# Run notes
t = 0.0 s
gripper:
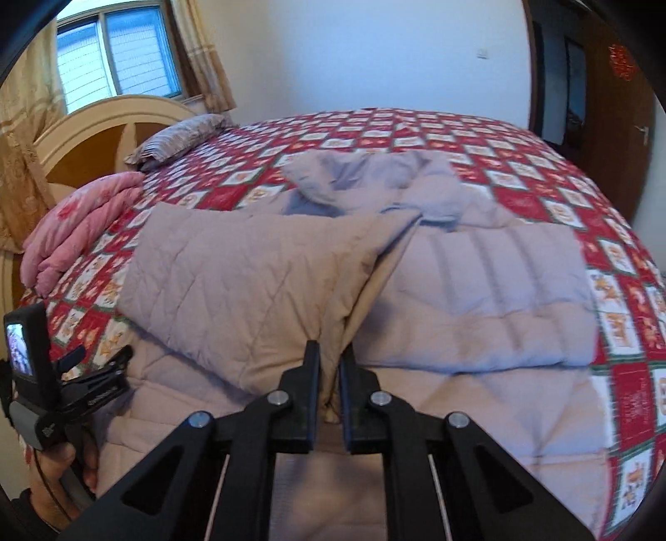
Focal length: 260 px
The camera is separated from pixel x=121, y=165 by 917 millimetres.
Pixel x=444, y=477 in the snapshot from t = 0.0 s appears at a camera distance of 51 millimetres.
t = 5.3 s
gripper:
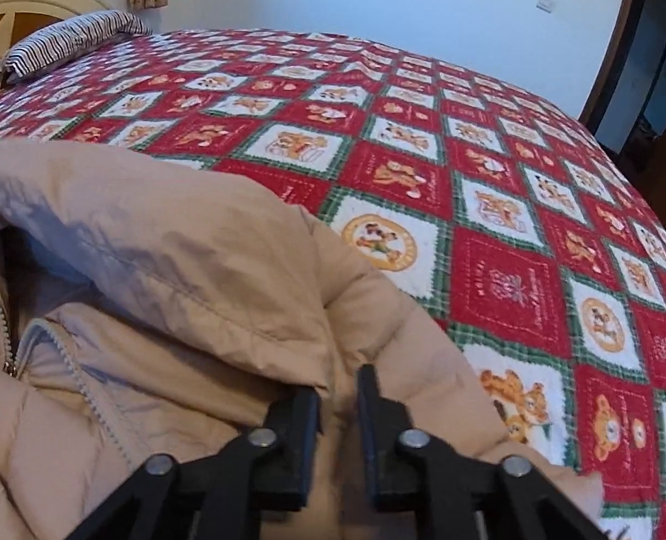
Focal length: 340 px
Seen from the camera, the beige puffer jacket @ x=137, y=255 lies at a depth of 104 millimetres.
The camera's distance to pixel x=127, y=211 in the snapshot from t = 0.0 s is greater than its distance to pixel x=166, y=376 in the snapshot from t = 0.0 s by 436 millimetres.
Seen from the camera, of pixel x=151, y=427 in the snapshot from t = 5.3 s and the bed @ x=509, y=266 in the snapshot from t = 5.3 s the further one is the bed @ x=509, y=266 in the snapshot from t = 5.3 s.
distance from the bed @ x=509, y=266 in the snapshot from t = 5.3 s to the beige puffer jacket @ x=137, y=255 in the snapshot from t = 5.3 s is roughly 235 millimetres
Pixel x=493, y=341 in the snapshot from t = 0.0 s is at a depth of 154 millimetres.
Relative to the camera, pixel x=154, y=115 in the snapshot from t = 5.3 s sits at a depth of 347 millimetres.
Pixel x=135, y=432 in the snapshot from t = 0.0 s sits 128 millimetres from the camera.
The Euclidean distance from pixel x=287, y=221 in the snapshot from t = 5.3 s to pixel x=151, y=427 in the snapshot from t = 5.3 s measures 97 millimetres.
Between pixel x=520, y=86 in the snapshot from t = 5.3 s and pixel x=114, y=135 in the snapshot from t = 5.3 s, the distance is 1924 millimetres.
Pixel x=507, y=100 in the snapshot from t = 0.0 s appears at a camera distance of 1228 millimetres.
